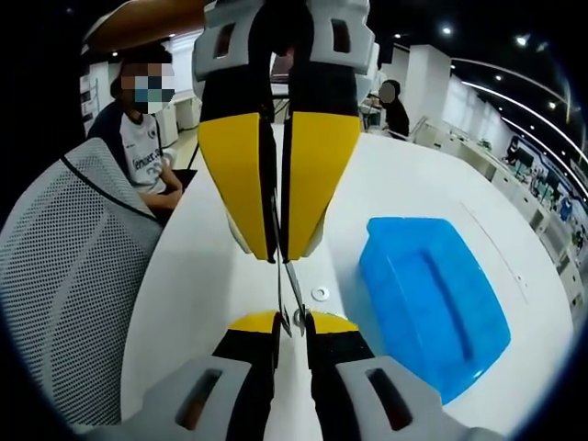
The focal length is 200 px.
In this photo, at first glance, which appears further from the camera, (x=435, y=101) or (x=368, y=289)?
(x=435, y=101)

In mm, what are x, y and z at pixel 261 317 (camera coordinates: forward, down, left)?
(94, 49, 18)

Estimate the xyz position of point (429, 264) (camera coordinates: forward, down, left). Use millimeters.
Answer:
(194, 48, -163)

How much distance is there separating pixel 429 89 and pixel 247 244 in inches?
184.04

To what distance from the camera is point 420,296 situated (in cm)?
16.3

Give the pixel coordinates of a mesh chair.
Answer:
(64, 276)

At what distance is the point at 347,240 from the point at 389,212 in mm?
101

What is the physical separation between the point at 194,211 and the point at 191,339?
0.169 m

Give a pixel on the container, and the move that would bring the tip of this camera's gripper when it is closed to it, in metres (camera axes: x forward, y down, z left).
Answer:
(385, 276), offset (0.015, -0.021, -0.068)

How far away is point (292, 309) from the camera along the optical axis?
15.3 cm

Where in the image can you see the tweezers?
[295, 281]

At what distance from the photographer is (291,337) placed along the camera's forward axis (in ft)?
0.436

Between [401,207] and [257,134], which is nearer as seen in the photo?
[257,134]

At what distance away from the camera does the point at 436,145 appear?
288.1 centimetres

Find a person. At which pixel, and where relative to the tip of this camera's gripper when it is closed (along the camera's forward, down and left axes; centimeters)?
(148,138), offset (42.3, -40.5, 59.1)

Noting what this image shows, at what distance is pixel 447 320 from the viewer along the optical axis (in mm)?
138

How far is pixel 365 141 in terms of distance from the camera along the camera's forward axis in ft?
1.819

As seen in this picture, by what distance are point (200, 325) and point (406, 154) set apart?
66.1cm

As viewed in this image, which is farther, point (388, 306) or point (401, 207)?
point (401, 207)

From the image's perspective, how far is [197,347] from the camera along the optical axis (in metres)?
0.116

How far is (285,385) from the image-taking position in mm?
104
